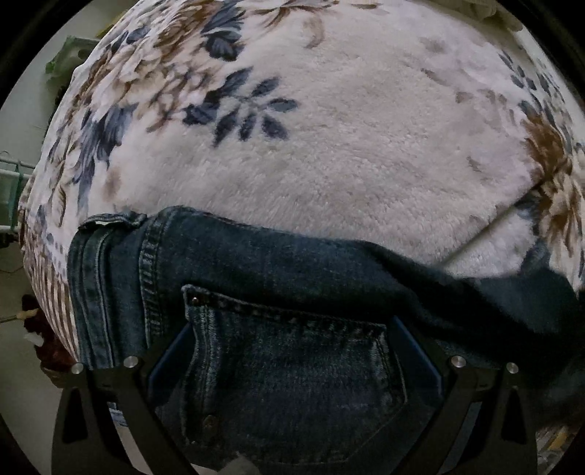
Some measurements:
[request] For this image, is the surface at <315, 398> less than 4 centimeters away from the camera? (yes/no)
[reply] no
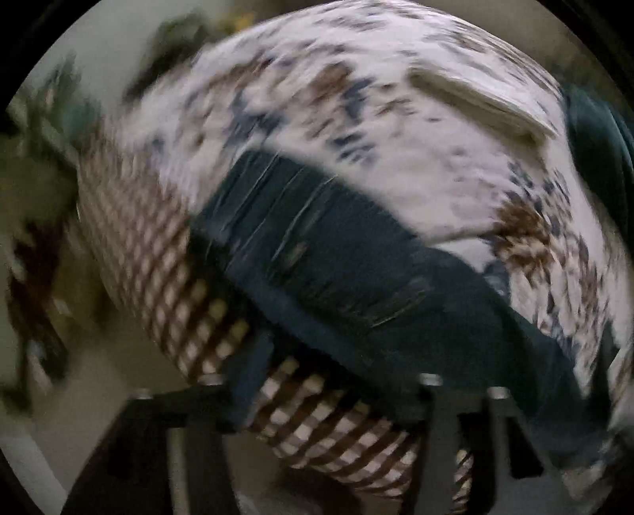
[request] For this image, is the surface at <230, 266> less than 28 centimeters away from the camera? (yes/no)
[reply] yes
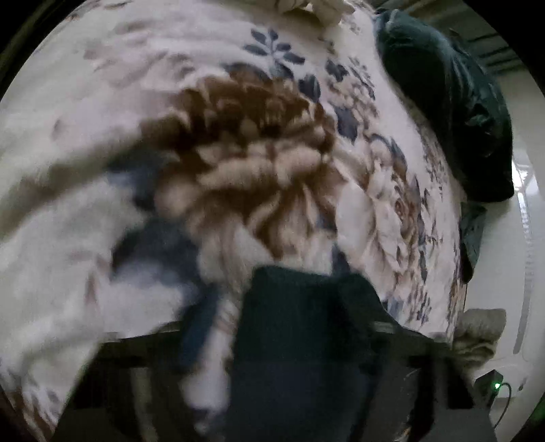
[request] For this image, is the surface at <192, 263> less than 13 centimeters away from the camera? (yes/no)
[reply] yes
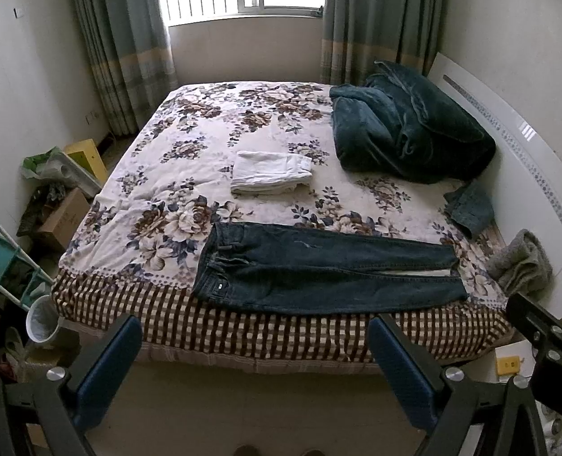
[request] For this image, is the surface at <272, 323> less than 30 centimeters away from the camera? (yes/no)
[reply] no
